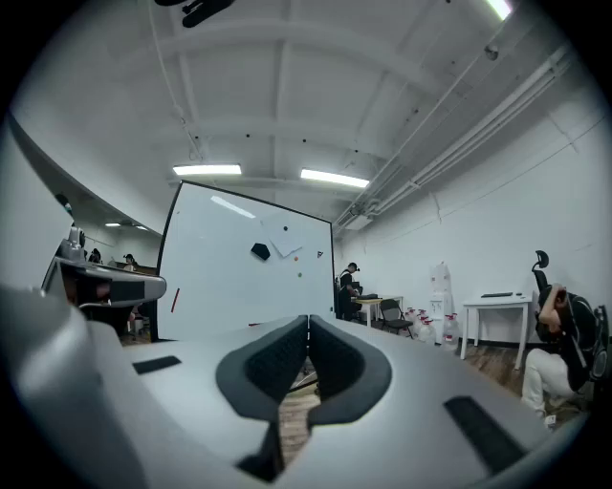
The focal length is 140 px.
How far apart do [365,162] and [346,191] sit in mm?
973

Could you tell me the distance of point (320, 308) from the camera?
1.076 meters

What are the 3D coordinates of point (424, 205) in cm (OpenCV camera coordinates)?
(239.2, -82.2, 250.1)

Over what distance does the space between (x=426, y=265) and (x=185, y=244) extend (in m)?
3.509

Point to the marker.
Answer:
(174, 301)

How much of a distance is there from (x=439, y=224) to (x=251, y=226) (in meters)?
3.092

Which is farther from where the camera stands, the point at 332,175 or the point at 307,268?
the point at 332,175

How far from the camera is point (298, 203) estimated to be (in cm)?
434.0

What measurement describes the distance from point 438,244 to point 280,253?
2867 millimetres

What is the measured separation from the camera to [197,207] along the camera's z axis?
2.324 feet

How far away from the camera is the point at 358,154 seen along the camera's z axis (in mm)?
2719

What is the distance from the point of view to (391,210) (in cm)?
350.7

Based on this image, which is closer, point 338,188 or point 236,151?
point 236,151

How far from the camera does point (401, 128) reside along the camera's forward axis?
2.025m

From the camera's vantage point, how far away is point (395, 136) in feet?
7.189

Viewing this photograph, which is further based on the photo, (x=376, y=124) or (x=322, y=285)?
(x=376, y=124)

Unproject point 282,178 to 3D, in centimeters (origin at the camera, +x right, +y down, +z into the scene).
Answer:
(-69.1, -170.9, 344.9)

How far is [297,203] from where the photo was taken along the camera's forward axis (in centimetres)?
434.0
